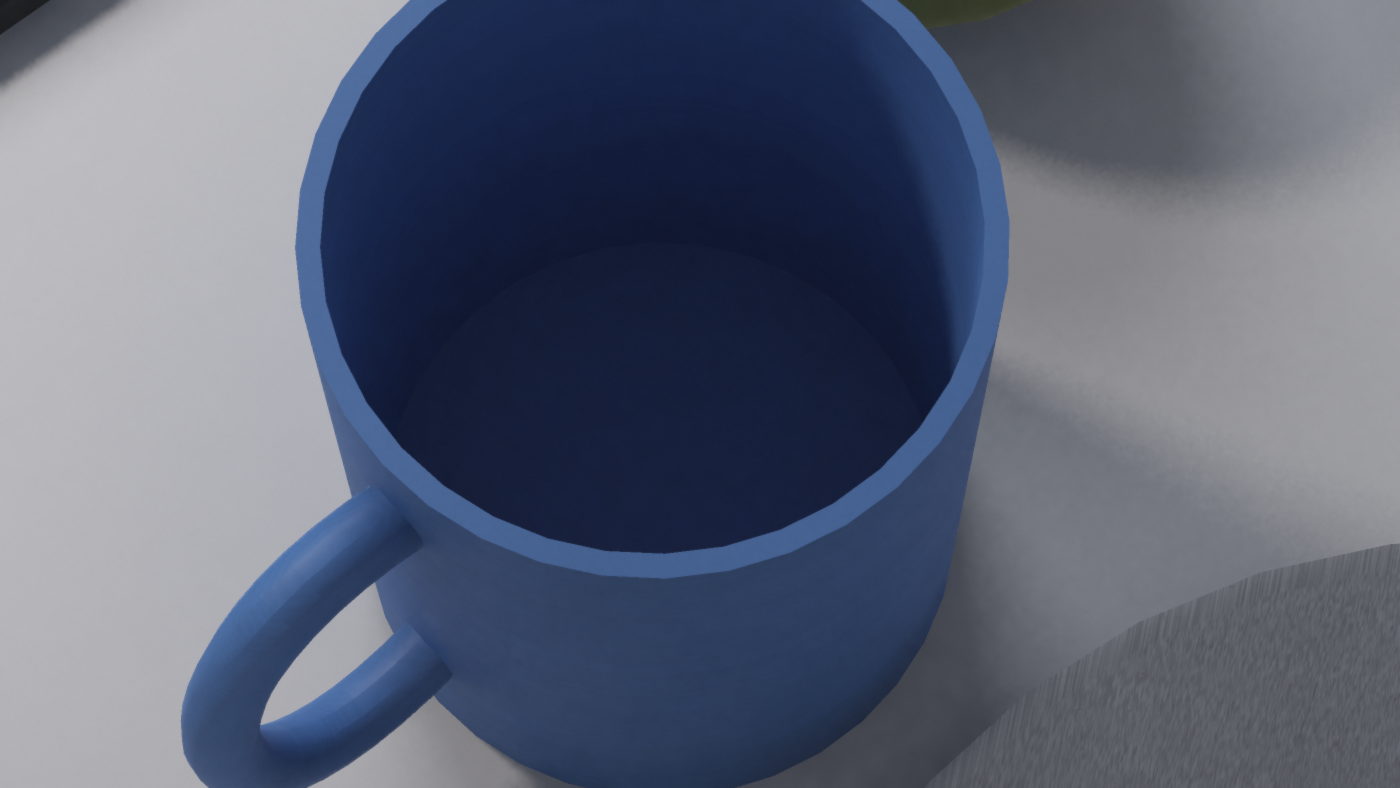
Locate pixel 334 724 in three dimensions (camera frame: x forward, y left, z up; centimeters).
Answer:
(56.3, 4.9, -4.4)

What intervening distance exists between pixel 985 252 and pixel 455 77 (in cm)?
7.7

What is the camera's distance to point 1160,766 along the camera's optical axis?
22.93 inches

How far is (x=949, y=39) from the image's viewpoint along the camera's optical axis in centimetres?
63.1

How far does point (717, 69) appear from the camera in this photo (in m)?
0.553

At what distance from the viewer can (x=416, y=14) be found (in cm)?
51.1

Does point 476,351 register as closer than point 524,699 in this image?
No

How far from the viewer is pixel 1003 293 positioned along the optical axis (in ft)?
1.638

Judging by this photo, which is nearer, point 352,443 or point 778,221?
point 352,443

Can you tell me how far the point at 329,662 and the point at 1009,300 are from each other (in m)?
0.113

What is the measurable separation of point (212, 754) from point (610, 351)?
113 mm

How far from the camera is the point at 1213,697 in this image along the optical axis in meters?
0.584

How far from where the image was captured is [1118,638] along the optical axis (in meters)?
0.585

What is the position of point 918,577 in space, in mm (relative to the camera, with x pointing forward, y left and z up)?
(550, -29, -24)

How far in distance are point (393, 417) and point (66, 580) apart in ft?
0.174

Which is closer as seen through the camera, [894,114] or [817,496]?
[894,114]

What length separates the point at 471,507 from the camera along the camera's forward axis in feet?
1.610
